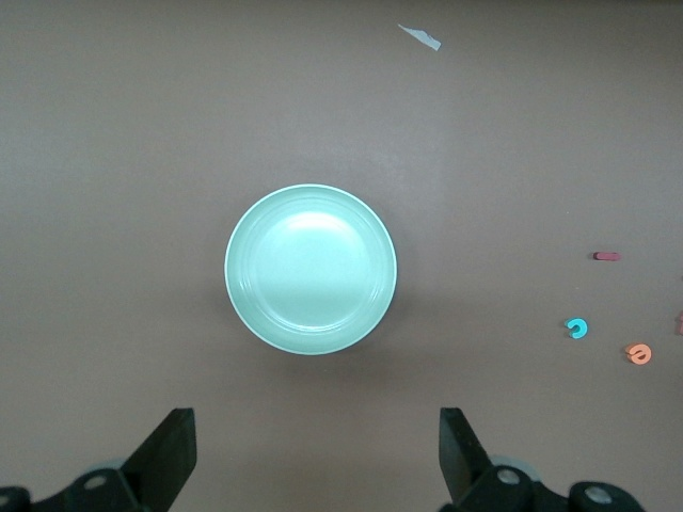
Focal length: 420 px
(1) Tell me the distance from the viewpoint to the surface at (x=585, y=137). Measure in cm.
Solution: 48.2 cm.
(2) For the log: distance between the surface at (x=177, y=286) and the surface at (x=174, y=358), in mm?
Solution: 92 mm.
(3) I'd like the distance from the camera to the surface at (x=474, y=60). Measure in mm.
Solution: 476 mm.
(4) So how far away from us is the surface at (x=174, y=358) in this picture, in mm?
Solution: 514 mm.
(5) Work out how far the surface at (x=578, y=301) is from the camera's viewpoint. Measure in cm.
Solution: 50.0 cm.
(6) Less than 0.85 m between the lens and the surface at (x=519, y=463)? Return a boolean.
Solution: True
